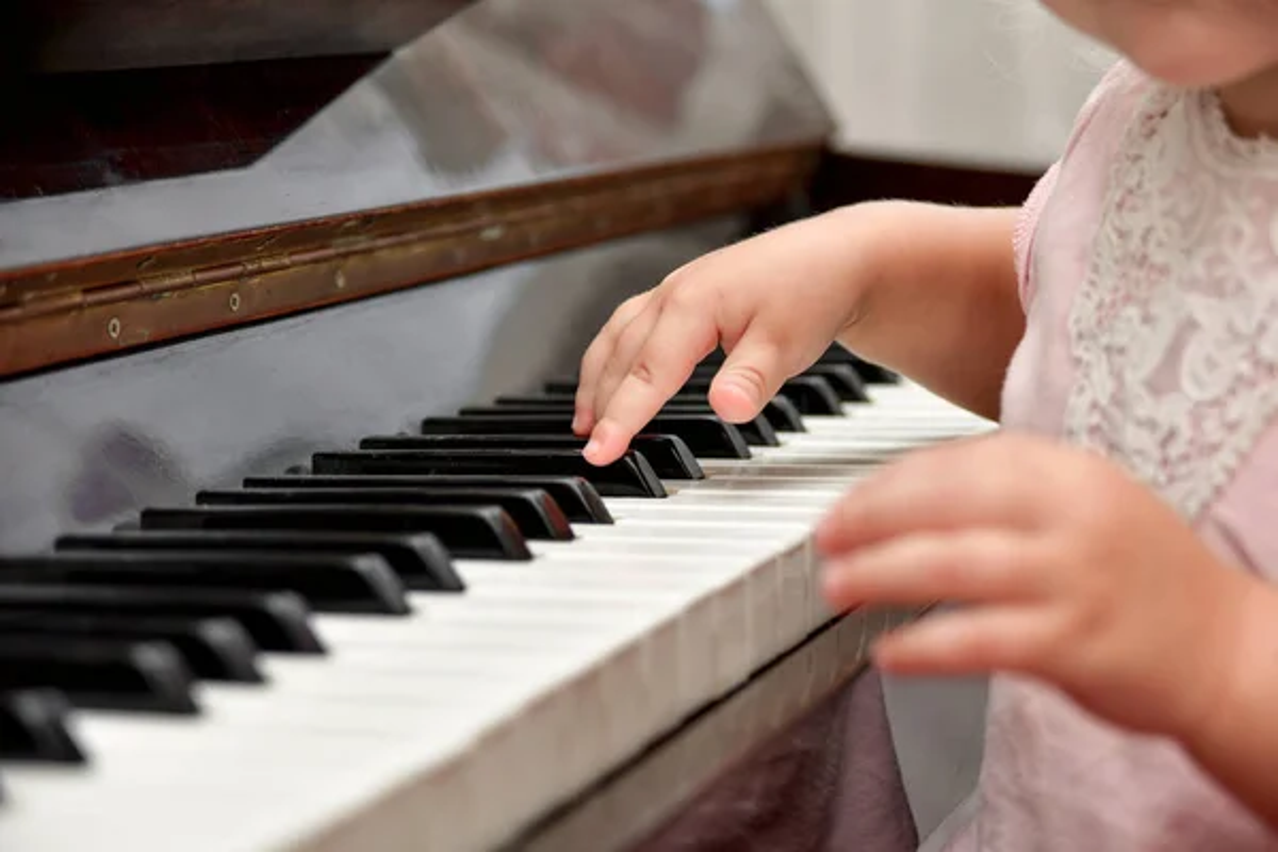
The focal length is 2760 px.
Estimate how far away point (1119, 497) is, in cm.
49.6
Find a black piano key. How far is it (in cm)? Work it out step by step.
Location: (390, 548)
Endpoints: (58, 539), (450, 561)
Apparent size = sqrt((450 - 58)^2 + (561 - 539)^2) = 393 px
Real size ≈ 8.0 cm
Distance from the camera = focal length * real size / apparent size = 2760 * 8.0 / 393 = 56.2 cm
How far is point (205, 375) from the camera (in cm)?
63.7
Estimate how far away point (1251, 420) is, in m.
0.59
